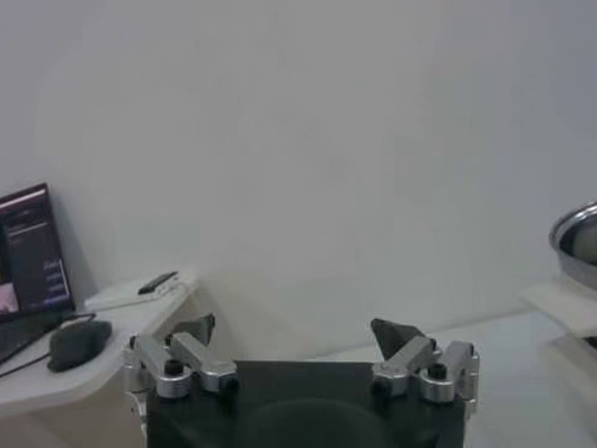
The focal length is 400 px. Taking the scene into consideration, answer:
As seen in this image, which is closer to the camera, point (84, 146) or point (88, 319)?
point (88, 319)

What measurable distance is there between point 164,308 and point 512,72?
0.65m

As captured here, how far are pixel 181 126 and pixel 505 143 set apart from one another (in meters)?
0.54

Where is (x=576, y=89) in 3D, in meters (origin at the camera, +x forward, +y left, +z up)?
(0.619, -0.419, 0.202)

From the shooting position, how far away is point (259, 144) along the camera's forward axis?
69.8 centimetres

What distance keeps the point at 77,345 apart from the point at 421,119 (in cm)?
59.7

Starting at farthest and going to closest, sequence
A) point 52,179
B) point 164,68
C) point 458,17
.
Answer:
point 52,179 > point 164,68 > point 458,17

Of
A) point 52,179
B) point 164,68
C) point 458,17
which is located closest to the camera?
point 458,17

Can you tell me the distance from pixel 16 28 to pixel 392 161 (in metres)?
0.73

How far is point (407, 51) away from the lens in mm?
640

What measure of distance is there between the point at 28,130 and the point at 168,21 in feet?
1.15

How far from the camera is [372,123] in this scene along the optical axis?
668 mm

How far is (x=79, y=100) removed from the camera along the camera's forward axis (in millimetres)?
724

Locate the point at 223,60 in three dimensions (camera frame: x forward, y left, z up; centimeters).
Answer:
(67.9, 13.0, 28.0)

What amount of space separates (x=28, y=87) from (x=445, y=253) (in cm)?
82.5

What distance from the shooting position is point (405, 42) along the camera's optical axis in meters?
0.64

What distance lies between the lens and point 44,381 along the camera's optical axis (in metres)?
0.46

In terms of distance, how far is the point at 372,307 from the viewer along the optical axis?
72.4 cm

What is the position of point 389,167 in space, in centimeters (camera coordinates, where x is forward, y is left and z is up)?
(67.7, -15.1, 9.4)

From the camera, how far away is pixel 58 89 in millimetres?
725

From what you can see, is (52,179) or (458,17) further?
(52,179)

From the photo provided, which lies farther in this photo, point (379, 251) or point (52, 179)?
point (52, 179)

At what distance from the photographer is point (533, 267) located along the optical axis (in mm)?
676
